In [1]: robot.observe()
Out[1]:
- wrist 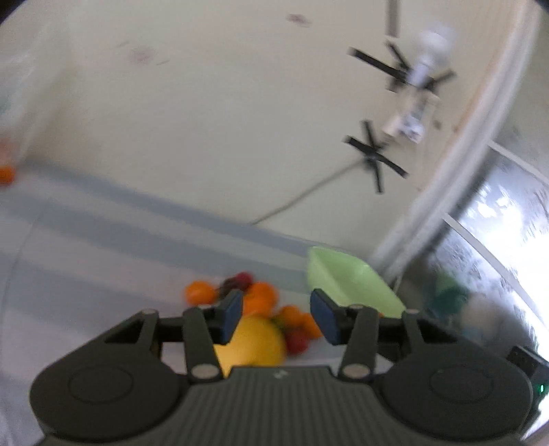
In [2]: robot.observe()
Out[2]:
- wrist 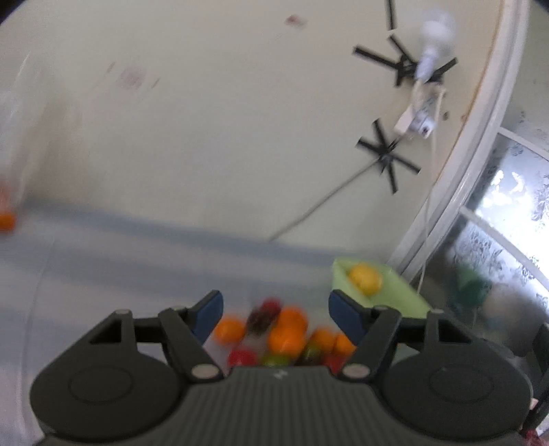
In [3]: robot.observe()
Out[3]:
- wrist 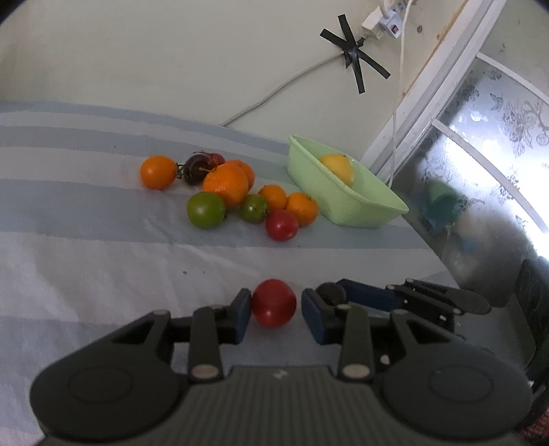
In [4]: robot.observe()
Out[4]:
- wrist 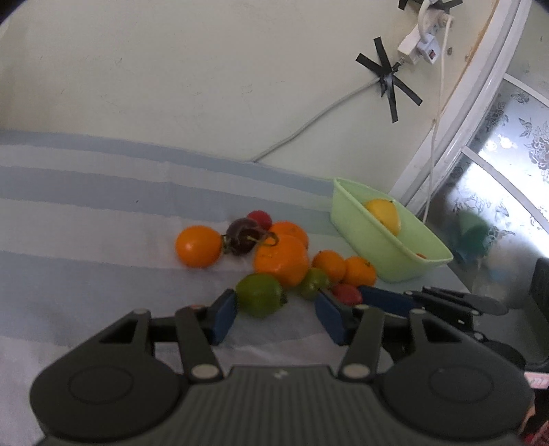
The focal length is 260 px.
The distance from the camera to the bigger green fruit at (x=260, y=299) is 15 cm.
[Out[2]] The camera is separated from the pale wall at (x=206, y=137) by 36 cm.
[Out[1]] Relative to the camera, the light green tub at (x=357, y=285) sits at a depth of 50 cm.
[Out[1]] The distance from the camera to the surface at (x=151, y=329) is 8 cm.
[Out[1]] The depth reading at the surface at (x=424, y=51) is 33 cm.
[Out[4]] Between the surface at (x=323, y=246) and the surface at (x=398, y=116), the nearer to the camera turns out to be the surface at (x=323, y=246).
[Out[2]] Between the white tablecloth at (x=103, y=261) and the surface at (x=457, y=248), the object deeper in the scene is the surface at (x=457, y=248).
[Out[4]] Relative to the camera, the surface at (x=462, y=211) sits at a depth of 54 cm.
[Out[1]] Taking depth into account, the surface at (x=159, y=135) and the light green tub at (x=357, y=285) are 46 cm apart.
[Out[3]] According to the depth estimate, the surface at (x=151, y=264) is 15 cm from the camera.
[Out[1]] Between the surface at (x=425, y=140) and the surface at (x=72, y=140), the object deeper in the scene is the surface at (x=425, y=140).
